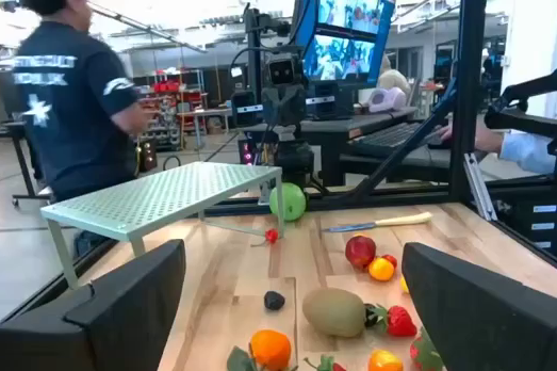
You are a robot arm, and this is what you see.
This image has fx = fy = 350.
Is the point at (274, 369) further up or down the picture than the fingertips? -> down
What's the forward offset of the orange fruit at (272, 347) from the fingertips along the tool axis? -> 6.9 inches
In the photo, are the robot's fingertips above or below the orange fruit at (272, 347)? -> above
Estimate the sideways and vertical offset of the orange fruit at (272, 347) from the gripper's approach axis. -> 0.1 inches to the left and 8.1 inches down
